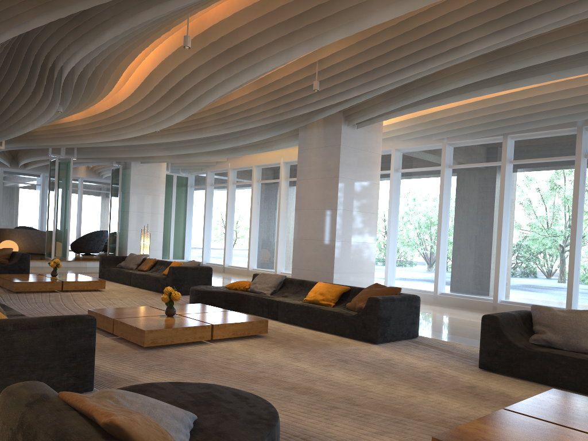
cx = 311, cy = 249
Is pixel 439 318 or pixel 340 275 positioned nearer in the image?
pixel 439 318

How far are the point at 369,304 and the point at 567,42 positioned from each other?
3.75m

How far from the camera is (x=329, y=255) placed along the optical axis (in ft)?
33.0

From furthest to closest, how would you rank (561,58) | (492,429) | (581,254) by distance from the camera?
(581,254) → (561,58) → (492,429)

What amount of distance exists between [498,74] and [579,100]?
8.27 feet

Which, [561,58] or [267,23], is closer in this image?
[267,23]

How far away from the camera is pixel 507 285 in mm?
10144

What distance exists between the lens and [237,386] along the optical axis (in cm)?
415

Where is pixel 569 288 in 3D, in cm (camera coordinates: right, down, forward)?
(459, 69, 908)

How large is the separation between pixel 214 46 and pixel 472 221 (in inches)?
250

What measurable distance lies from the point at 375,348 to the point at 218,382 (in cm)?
228

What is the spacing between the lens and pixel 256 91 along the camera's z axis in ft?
31.1

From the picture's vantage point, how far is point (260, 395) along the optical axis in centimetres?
396

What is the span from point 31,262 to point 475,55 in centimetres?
1410

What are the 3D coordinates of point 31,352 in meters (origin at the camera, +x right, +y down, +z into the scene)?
(-1.91, 0.70, 3.47)

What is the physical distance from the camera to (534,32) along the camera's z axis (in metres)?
5.32

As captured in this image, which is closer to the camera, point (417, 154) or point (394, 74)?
point (394, 74)

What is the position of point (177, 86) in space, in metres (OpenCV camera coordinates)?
(-2.43, -2.95, 9.20)

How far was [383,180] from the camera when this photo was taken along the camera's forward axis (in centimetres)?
1250

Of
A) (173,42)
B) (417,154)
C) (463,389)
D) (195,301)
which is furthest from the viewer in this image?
(417,154)

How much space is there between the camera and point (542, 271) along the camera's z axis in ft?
31.6

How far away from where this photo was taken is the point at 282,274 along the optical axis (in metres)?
15.0

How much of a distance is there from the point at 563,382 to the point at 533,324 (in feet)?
2.77
